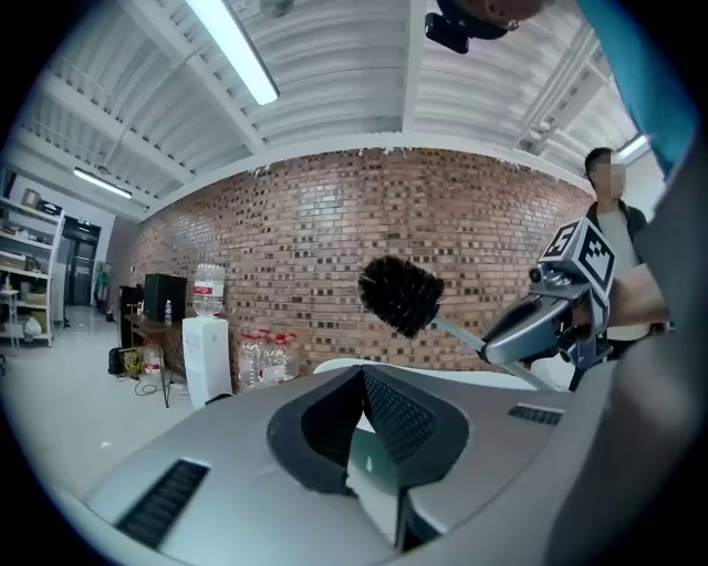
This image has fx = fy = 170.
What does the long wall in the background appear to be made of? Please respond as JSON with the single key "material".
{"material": "brick"}
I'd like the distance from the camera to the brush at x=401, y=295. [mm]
around 173 mm
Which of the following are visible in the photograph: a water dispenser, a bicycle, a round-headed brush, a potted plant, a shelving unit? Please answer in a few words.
Water dispenser, round-headed brush, shelving unit.
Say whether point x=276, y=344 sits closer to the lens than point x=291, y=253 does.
yes
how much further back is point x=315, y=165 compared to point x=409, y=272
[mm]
around 1244 mm
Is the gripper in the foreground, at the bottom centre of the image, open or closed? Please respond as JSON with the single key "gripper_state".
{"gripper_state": "closed"}
